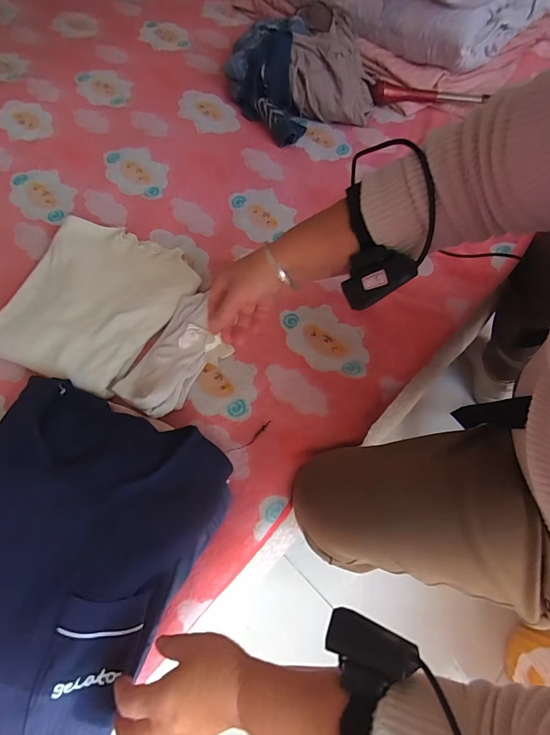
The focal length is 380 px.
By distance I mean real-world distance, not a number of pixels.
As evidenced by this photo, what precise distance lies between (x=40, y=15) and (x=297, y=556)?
1.593m

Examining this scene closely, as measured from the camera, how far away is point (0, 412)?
0.589 m

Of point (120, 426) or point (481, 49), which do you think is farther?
point (481, 49)

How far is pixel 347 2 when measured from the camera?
0.808 metres

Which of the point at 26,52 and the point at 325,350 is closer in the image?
the point at 325,350

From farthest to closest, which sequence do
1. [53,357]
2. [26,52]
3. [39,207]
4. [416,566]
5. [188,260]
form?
[26,52], [39,207], [188,260], [53,357], [416,566]

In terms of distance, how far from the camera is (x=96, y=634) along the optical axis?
40.5 cm

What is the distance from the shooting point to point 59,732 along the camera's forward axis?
1.289 feet

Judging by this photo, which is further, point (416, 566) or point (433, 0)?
point (433, 0)

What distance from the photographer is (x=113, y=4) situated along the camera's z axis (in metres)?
1.012

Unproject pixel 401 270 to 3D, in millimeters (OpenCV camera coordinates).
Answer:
(121, -92, 354)

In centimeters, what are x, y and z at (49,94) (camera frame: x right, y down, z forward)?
(-50.3, -61.3, 86.6)

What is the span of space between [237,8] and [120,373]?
1.009 meters

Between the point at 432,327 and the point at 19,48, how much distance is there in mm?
1231

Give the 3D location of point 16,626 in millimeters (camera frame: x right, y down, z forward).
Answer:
(-256, 257, 402)

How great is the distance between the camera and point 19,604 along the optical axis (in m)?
0.409

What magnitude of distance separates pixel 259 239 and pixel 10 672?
668 mm

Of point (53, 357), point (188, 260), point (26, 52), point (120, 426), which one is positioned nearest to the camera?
point (120, 426)

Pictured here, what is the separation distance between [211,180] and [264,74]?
0.251 meters

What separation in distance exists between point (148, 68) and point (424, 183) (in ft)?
2.923

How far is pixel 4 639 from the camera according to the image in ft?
1.309

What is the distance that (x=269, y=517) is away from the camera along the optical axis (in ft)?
1.668

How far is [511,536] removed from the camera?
1.246 ft
